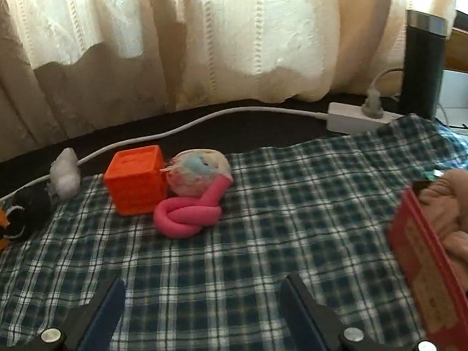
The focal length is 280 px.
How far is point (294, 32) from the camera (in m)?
0.294
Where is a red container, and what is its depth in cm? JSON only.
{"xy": [416, 237], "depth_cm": 16.2}
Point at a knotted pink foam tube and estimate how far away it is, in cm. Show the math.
Pixel: (180, 217)
Endpoints: (156, 227), (221, 198)
Apparent span = sqrt((221 - 156)^2 + (227 - 198)^2) = 71 px
Real span ≈ 6.5 cm
Distance from the camera = focal length * real span / apparent span = 280 * 6.5 / 71 = 25.6 cm
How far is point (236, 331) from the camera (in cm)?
18.2
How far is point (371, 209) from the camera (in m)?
0.235
